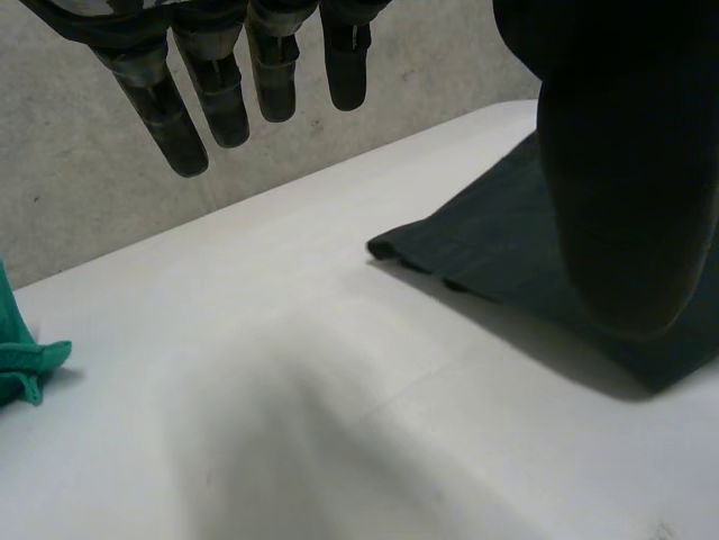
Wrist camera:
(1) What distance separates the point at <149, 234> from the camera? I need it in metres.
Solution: 0.652 metres
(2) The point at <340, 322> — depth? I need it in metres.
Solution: 0.307 metres
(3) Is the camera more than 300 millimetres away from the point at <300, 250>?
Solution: yes
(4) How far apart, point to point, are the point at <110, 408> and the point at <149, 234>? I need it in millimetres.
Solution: 427 millimetres
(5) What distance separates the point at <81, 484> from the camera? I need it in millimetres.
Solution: 228 millimetres
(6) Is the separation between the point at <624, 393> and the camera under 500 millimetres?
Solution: yes
